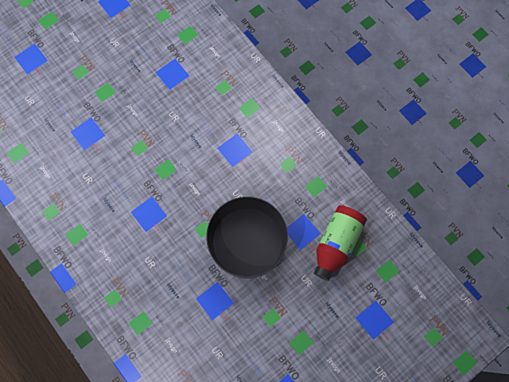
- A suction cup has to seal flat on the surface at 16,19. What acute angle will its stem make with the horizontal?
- about 90°
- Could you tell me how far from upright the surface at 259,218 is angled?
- about 90°
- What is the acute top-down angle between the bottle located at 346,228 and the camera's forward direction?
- about 28°
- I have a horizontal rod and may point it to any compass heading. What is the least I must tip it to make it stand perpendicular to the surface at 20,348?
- about 0°
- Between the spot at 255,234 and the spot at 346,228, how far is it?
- about 6.5 inches
